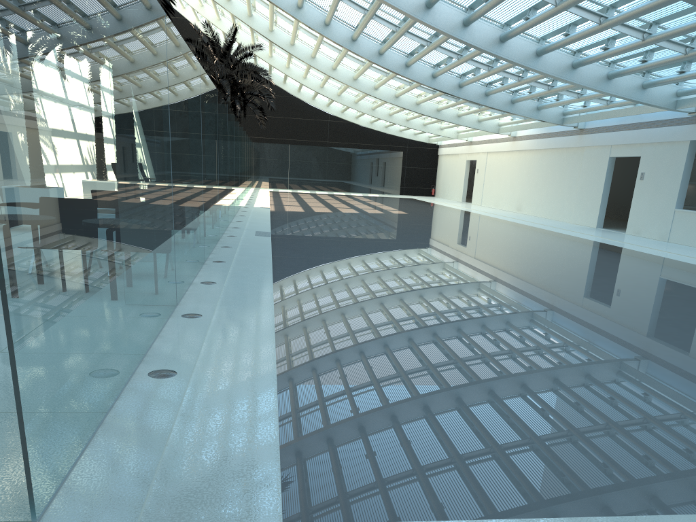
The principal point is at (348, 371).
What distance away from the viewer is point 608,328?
6383mm

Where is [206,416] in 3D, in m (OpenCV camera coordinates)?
(-0.85, 0.27, 3.56)

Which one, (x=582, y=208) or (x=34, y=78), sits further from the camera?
(x=582, y=208)

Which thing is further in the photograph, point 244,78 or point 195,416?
point 244,78

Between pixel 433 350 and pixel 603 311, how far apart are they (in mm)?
3124

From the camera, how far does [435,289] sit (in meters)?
8.02

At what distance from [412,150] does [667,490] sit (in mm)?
38236

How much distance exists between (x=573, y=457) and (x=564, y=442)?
19 centimetres

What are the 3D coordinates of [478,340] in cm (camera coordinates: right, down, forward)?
(124, -30, 564)

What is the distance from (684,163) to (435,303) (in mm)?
12581

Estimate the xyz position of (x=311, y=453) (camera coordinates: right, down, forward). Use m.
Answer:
(-0.20, 0.45, 3.23)

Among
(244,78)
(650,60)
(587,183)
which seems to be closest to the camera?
(650,60)

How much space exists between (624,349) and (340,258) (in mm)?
5687

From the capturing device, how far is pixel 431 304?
23.1 ft

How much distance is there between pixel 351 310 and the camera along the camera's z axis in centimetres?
652

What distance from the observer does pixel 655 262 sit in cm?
1215

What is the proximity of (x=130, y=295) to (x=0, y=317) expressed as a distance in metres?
2.13

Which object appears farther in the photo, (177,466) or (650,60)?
(650,60)

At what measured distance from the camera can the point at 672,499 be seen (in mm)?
2955

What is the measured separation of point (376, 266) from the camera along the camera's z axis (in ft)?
31.5

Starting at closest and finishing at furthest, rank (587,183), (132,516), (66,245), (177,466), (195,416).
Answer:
(132,516) → (66,245) → (177,466) → (195,416) → (587,183)

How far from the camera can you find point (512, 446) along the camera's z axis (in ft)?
11.3

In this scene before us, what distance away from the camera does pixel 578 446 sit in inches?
137
